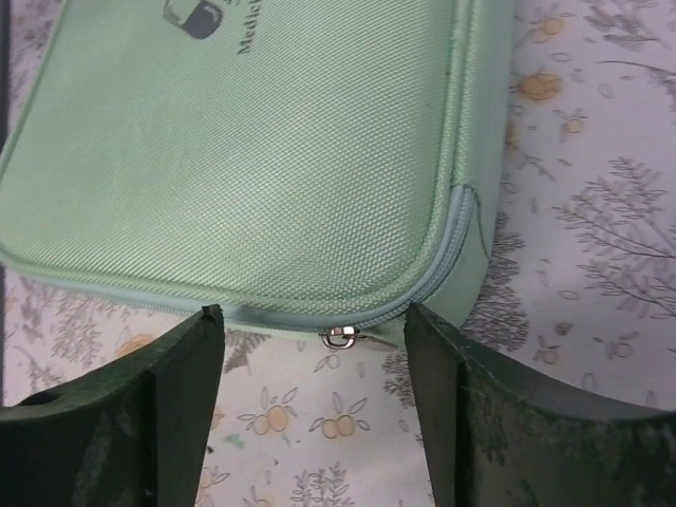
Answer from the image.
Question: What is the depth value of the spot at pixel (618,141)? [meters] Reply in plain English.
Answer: Along the camera's viewing axis, the spot at pixel (618,141) is 0.224 meters out.

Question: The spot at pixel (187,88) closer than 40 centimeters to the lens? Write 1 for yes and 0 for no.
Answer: 1

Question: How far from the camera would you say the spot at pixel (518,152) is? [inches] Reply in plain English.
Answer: From where the picture was taken, the spot at pixel (518,152) is about 9.4 inches away.

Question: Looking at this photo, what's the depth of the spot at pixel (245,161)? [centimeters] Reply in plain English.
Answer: Relative to the camera, the spot at pixel (245,161) sits at a depth of 16.9 centimeters.

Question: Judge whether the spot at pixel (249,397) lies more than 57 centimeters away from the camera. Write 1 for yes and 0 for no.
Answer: 0

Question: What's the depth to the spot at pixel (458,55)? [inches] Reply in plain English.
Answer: The camera is separated from the spot at pixel (458,55) by 6.4 inches.

